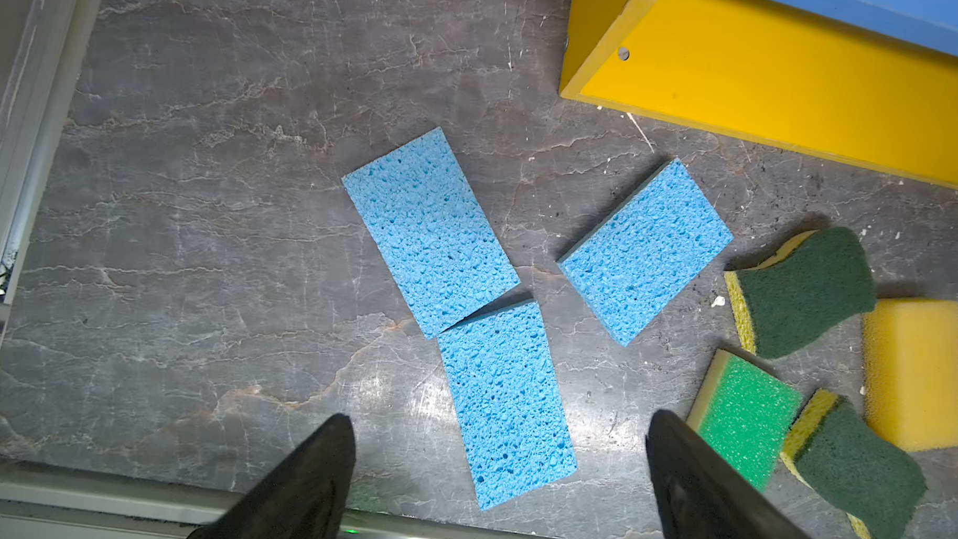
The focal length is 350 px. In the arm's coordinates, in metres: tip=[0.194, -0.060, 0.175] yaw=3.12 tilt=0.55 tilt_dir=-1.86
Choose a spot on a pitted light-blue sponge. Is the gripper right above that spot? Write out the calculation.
Pitted light-blue sponge: at (494, 350)
Where the gripper would land: (468, 329)
Error right in the picture ≈ 0.019 m
Error up in the picture ≈ -0.015 m
Picture right, in the arm's axes = (cos(yaw), sin(yaw)) = (cos(3.12), sin(3.12)) = (-1.000, 0.022)
Picture up, in the arm's axes = (-sin(yaw), cos(yaw)) = (-0.022, -1.000)
Move = error right × picture right + error up × picture up = 0.019 × (-1.000, 0.022) + (-0.015) × (-0.022, -1.000) = (-0.019, 0.015) m
Target = tip + move = (0.194, -0.060) + (-0.019, 0.015) = (0.175, -0.045) m
Length of the move = √((-0.019)² + 0.015²) = 0.024 m
Lined up (within 0.02 m)? 0.024 ≥ 0.02, so no
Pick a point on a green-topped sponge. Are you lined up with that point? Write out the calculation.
Green-topped sponge: at (809, 287)
Where the gripper would land: (468, 329)
Error right in the picture ≈ 0.266 m
Error up in the picture ≈ 0.025 m
Picture right, in the arm's axes = (cos(yaw), sin(yaw)) = (cos(3.12), sin(3.12)) = (-1.000, 0.022)
Picture up, in the arm's axes = (-sin(yaw), cos(yaw)) = (-0.022, -1.000)
Move = error right × picture right + error up × picture up = 0.266 × (-1.000, 0.022) + 0.025 × (-0.022, -1.000) = (-0.267, -0.019) m
Target = tip + move = (0.194, -0.060) + (-0.267, -0.019) = (-0.073, -0.079) m
Length of the move = √((-0.267)² + (-0.019)²) = 0.268 m
Lined up (within 0.02 m)? 0.268 ≥ 0.02, so no
